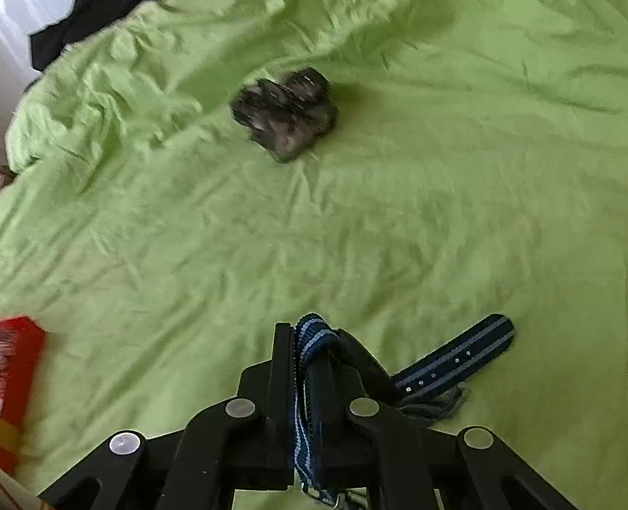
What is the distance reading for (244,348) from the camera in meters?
0.22

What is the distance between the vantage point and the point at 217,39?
1.198ft

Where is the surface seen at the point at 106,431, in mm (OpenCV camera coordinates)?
(-141, 124, 205)

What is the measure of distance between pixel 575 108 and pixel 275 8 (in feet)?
1.04

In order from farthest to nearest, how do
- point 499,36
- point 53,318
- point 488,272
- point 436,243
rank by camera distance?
point 53,318, point 499,36, point 436,243, point 488,272

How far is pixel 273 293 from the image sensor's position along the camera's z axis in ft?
0.77

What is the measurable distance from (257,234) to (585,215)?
22.9cm

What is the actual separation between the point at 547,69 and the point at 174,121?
42.4 centimetres

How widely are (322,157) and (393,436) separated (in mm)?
261

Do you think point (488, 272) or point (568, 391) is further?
point (488, 272)

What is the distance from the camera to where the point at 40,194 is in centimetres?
44.0

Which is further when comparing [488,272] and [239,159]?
[239,159]

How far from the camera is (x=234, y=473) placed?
6.6 cm

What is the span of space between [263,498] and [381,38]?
1.299 feet

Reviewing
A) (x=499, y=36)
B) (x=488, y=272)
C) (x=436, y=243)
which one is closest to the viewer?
(x=488, y=272)

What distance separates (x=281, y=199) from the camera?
0.29 metres

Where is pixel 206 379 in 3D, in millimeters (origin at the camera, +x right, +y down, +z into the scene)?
(-65, 76, 210)

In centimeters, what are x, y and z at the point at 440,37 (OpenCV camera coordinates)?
(13.4, -22.1, 31.8)

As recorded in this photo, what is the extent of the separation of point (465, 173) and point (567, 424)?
0.18 metres

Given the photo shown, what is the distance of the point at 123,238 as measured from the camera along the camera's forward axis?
335 mm

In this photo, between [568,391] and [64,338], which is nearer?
[568,391]

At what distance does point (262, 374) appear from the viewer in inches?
3.87

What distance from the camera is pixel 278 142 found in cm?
30.6
